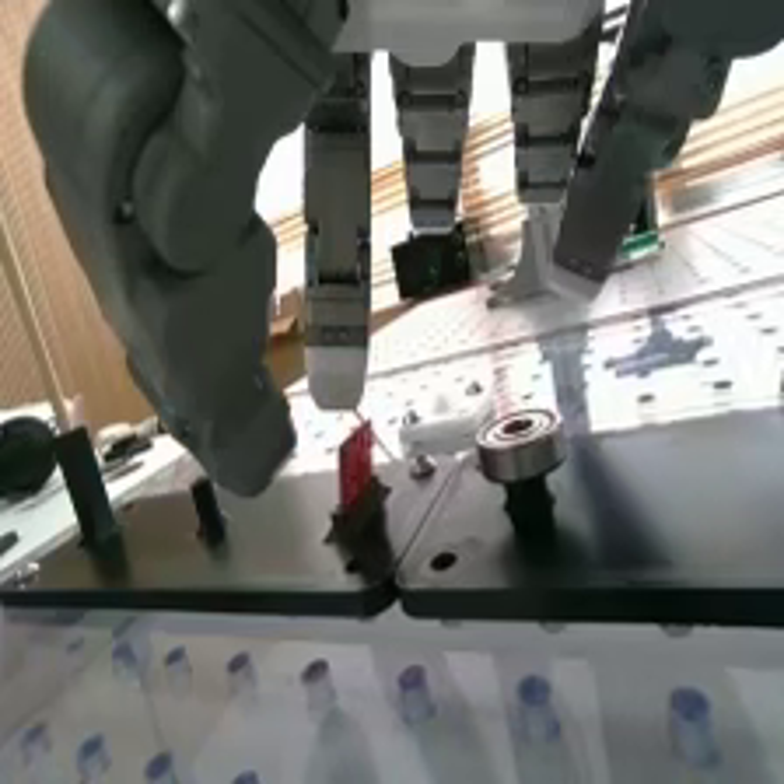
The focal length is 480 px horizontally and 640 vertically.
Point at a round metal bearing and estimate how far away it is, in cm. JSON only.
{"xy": [530, 446], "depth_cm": 11.9}
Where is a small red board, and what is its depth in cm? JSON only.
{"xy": [355, 463], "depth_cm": 15.8}
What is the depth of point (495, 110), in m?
2.635
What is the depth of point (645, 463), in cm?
13.0
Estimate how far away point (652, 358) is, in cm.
22.3
